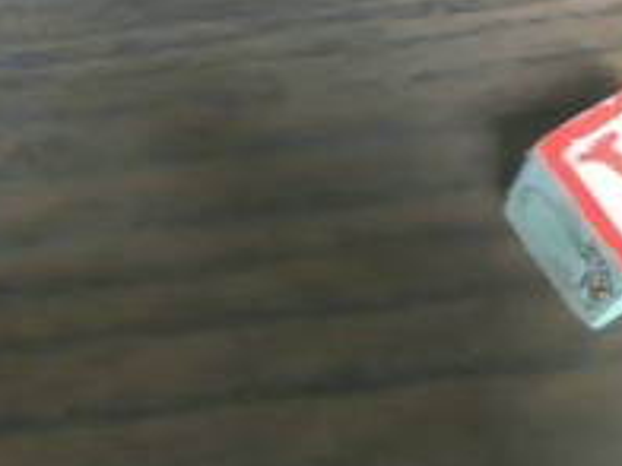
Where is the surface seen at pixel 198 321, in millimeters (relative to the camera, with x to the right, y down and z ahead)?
(-19, 16, 187)

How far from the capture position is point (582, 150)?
166mm

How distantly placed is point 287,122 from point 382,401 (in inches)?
2.23

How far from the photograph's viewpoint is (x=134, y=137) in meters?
0.199

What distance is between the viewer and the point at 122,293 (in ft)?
0.620

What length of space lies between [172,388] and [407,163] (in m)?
0.060

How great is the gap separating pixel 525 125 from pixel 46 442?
0.344ft

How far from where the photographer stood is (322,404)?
0.183 meters

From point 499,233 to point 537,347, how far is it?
2.3 centimetres

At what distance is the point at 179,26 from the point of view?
20.8 cm

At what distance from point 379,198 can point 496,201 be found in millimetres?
23

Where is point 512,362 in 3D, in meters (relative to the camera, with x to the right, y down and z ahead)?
(0.037, 0.024, 0.185)

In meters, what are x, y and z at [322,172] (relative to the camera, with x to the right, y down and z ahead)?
(0.003, -0.011, 0.197)

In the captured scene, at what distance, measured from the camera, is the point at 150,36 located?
20.7 cm

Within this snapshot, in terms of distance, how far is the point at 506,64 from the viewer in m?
0.206

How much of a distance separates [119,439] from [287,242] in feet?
0.147

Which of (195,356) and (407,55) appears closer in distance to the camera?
(195,356)

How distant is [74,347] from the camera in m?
0.186

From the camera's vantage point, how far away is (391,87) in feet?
0.669
